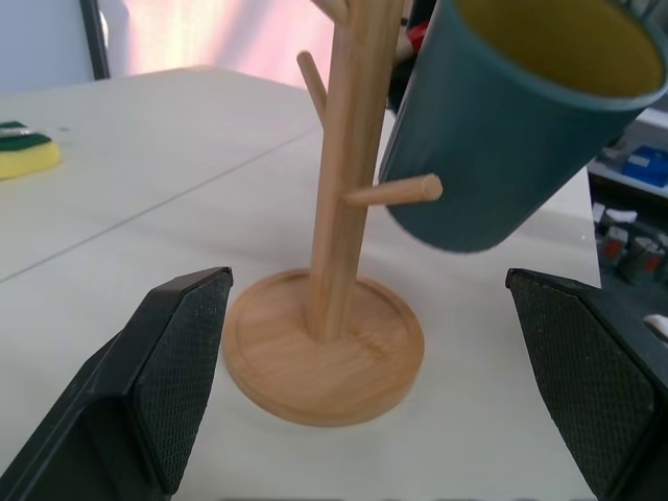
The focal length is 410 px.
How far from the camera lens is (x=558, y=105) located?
4.70 inches

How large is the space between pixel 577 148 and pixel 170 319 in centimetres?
13.3

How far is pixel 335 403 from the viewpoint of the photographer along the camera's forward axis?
0.220m

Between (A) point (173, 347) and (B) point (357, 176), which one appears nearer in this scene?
(A) point (173, 347)

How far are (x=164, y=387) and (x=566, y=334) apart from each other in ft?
0.234

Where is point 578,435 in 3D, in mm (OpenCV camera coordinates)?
(42, 31, 69)

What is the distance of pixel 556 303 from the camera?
0.079 metres

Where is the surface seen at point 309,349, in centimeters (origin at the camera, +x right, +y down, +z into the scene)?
(-1.5, 5.8, 24.7)

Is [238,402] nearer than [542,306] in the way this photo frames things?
No

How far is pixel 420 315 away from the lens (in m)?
0.295

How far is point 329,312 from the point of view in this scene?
239 millimetres

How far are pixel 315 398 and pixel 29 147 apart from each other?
37.9 cm

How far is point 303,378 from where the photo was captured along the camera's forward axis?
23.0 centimetres

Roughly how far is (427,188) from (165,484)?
11.6cm

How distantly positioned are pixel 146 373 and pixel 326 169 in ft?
0.482

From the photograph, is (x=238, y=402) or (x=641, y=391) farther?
(x=238, y=402)

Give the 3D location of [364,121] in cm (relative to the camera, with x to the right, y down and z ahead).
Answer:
(1.3, -5.6, 17.5)

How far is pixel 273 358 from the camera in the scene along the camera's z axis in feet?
0.780

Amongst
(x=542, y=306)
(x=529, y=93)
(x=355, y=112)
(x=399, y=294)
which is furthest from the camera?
(x=399, y=294)

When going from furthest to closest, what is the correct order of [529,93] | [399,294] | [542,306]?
[399,294], [529,93], [542,306]

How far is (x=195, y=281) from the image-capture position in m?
0.084

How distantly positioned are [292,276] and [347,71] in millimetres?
165

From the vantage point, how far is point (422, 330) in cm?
28.3
